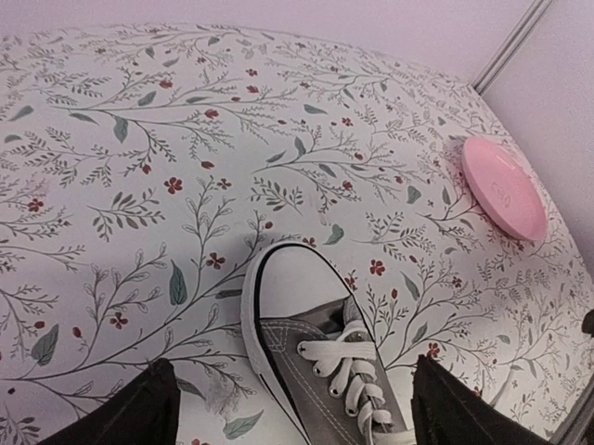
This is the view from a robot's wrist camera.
Is the camera more than 210 mm away from the point at (409, 178)? Yes or no? -> yes
For the log: distance between the point at (511, 341) and the point at (154, 382)? [mm] -> 373 mm
For this image, is the point at (388, 334) less than 100 mm away from the camera? Yes or no? -> no
Which of these is closer to the viewer: the point at (333, 154) or the point at (103, 220)? -> the point at (103, 220)
